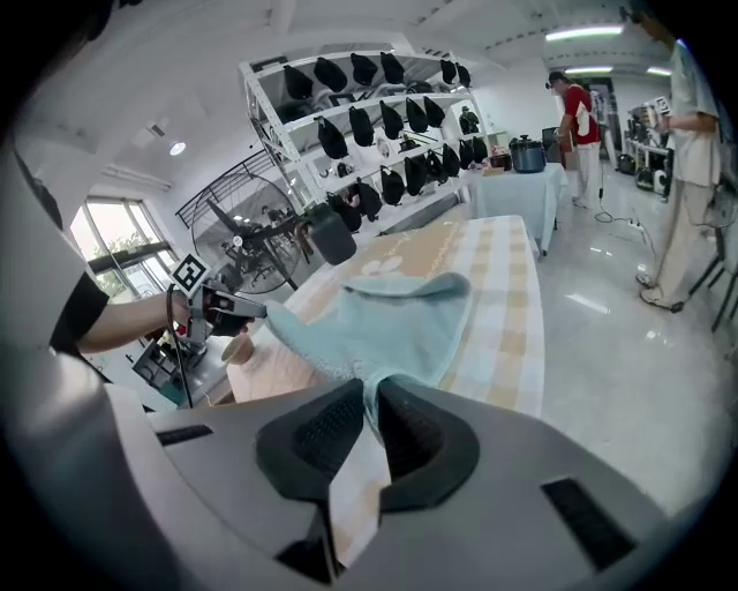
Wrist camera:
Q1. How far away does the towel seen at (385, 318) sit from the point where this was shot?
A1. About 30 cm

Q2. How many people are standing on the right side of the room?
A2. Two people

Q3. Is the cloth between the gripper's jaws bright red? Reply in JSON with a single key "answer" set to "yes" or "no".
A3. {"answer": "no"}

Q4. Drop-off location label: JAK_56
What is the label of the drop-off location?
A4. JAK_56

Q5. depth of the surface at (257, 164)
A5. About 424 cm

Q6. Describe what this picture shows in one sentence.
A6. A gripper pinches a light blue cloth over a table with a checked tablecloth, while another hand-held gripper reaches in from the left and people stand in the bright room behind.

